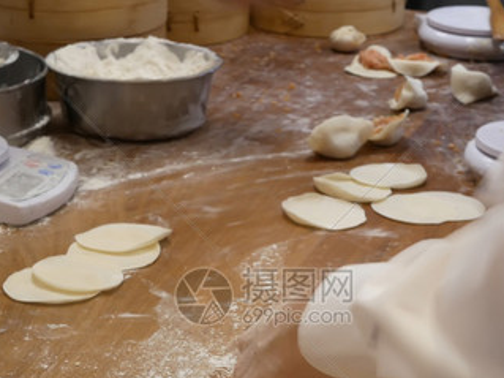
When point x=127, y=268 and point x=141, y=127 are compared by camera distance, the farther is point x=141, y=127.
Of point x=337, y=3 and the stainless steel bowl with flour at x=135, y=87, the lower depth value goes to the stainless steel bowl with flour at x=135, y=87.
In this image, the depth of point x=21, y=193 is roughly 1.51 metres.
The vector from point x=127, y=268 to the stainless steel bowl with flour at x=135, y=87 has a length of 0.30 metres.
